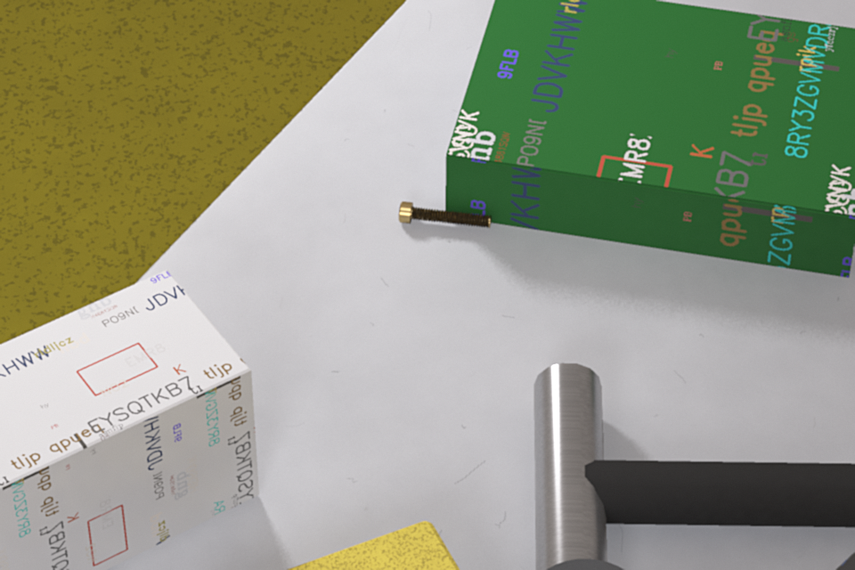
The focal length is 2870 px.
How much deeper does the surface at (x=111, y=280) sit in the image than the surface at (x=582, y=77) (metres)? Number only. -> 1.12
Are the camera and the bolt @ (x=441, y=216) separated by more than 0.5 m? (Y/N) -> Y
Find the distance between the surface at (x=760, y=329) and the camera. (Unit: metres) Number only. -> 1.18
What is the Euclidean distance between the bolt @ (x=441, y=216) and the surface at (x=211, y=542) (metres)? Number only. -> 0.19
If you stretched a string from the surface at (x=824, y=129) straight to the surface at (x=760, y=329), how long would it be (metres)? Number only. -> 0.10
